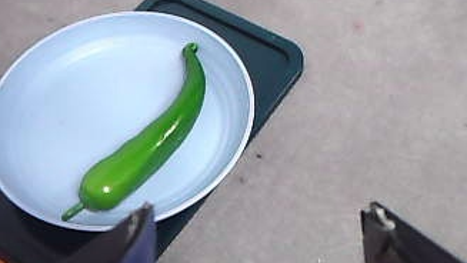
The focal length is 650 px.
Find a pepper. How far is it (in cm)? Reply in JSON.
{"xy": [122, 172], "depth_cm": 46.8}
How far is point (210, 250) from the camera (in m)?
0.452
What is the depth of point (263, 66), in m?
0.551
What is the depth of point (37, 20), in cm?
59.3
